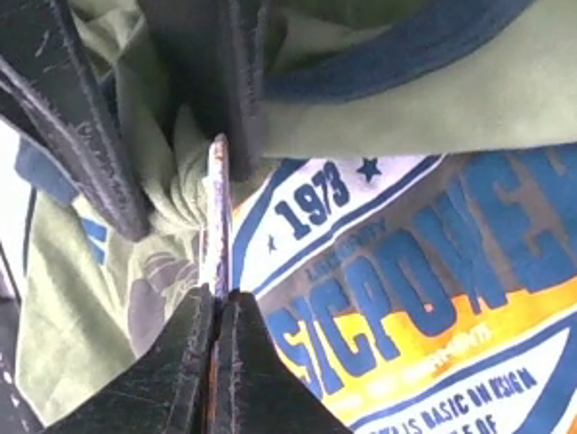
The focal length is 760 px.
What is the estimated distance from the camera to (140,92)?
0.166 m

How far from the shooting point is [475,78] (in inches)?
7.14

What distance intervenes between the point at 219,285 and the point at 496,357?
0.323ft

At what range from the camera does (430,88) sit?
18.8cm

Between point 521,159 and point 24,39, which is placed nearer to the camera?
point 24,39

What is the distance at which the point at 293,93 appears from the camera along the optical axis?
0.673ft

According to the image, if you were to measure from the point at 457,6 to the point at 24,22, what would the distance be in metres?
0.106

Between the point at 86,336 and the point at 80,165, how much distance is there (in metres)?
0.156

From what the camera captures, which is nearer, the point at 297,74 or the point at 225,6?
the point at 225,6

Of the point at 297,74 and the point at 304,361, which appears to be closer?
the point at 297,74

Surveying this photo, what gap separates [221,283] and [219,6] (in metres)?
0.052

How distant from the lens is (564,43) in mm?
168

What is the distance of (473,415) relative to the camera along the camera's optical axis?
216mm

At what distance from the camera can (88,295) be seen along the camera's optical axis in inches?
11.64

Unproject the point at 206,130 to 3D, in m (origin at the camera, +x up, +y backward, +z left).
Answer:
(0.019, -0.169, 0.018)

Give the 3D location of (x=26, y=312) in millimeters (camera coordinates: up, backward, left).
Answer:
(-38, -299, 105)

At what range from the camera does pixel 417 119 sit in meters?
0.191
